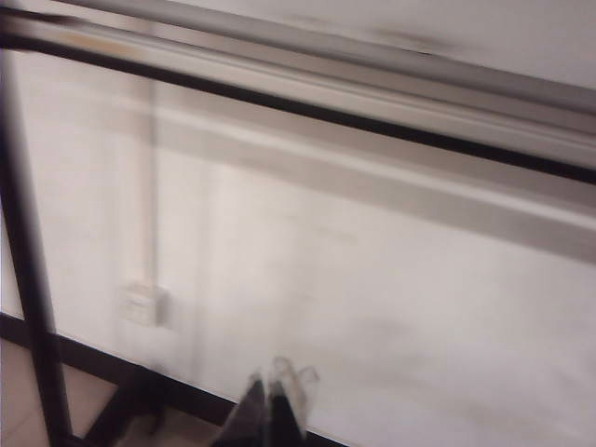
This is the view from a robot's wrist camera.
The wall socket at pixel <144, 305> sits 99.2 centimetres from the camera.
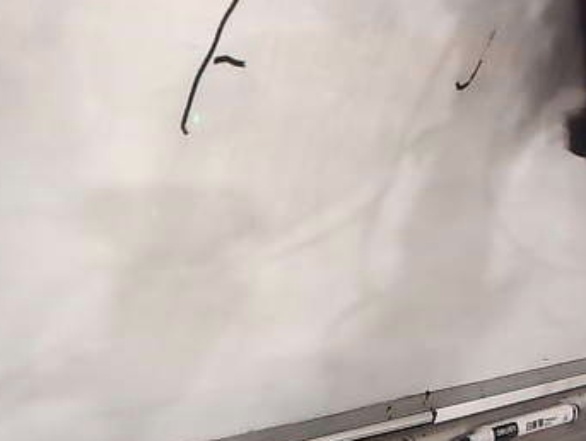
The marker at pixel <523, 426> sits 63.5 centimetres from the camera.
